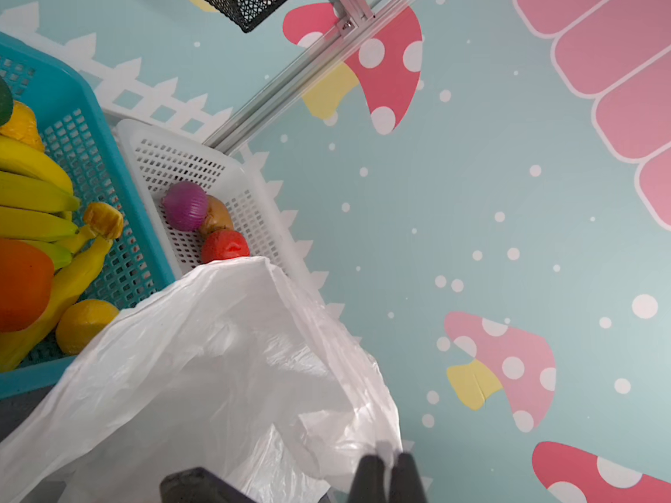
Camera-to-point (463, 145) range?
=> 59.9 cm
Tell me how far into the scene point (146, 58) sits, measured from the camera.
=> 56.6 cm
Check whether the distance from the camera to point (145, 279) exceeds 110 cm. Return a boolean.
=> False
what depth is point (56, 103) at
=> 52.1 cm
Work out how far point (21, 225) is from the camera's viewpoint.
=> 41.5 cm
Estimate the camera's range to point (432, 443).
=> 61.6 cm
